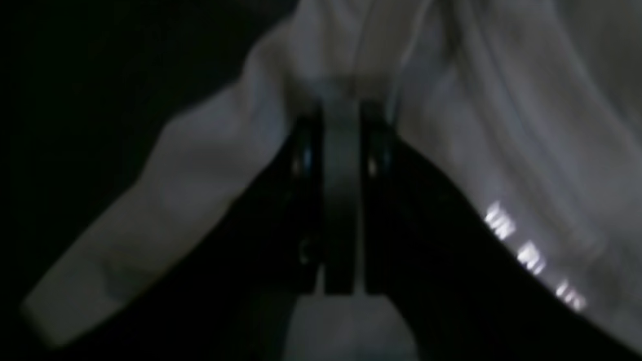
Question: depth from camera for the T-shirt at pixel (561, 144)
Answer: roughly 133 millimetres

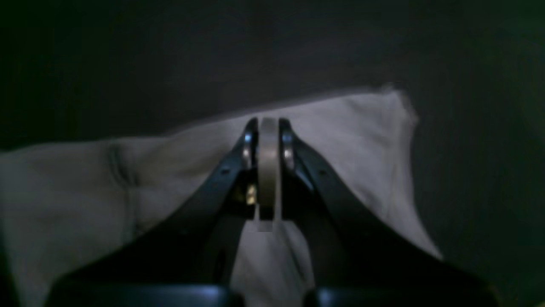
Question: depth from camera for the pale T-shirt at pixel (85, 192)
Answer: roughly 246 millimetres

